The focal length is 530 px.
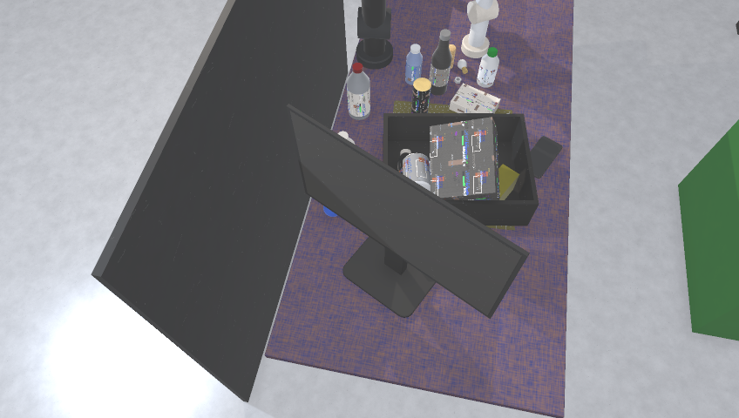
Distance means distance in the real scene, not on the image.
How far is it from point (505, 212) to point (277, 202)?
92.3 cm

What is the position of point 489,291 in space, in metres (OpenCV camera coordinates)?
(0.248, 0.171, 1.102)

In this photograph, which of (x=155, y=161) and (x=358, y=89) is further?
(x=358, y=89)

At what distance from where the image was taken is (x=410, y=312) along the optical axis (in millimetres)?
1345

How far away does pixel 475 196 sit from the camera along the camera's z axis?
4.433 feet

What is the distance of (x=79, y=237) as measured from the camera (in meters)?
2.443

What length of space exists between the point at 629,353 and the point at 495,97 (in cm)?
125.1

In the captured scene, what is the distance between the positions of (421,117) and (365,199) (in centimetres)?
46.0

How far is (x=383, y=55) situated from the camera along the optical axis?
5.755 ft

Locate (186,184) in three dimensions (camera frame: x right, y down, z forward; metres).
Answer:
(-0.426, -0.058, 1.234)

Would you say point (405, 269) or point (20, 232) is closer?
point (405, 269)

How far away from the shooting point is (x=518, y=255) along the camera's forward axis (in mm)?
924

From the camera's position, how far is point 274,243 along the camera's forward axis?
6.774 feet

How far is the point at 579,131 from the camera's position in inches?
106.92

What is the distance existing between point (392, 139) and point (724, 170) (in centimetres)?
147.6

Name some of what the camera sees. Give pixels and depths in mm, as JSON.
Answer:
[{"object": "can", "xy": [417, 169], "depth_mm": 1410}, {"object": "monitor", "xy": [402, 227], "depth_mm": 1148}, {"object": "phone", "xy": [544, 155], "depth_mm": 1581}, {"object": "bottle", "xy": [413, 64], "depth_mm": 1657}]

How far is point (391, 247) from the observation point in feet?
4.164

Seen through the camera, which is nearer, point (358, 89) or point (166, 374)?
point (358, 89)
